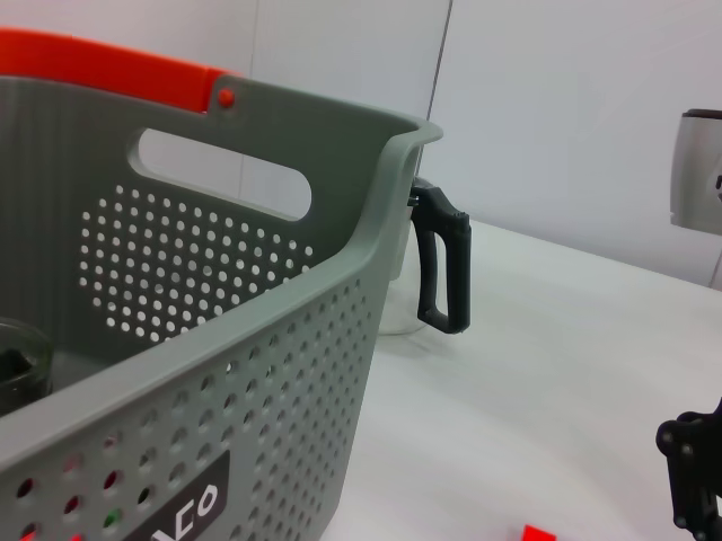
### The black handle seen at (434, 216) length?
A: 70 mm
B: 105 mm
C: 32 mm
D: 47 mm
B

